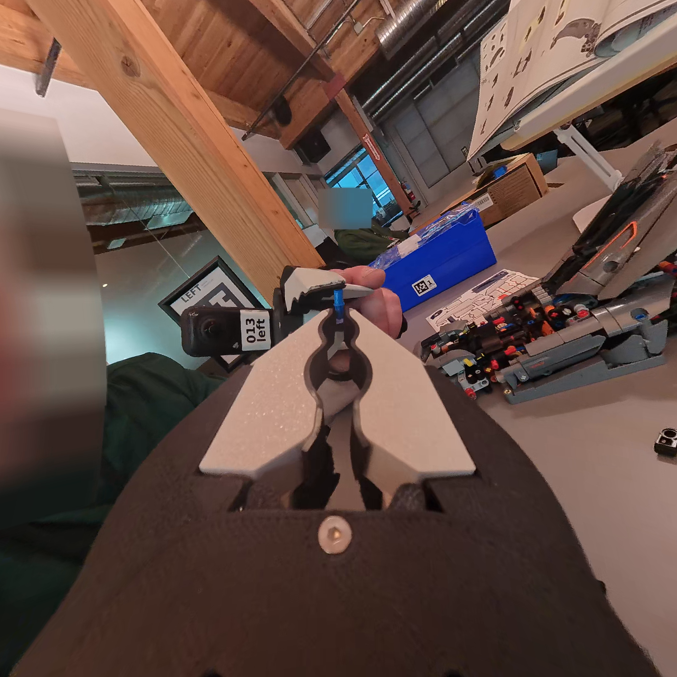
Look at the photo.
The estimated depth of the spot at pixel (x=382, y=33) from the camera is 3.549 meters.
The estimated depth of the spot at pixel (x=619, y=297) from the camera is 0.210 meters.
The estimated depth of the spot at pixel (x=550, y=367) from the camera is 0.225 meters.
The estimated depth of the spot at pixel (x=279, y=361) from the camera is 0.096 meters.
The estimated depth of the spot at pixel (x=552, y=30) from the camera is 0.343 meters.
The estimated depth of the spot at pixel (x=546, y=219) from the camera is 0.547 meters.
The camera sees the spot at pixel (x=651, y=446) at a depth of 0.165 meters.
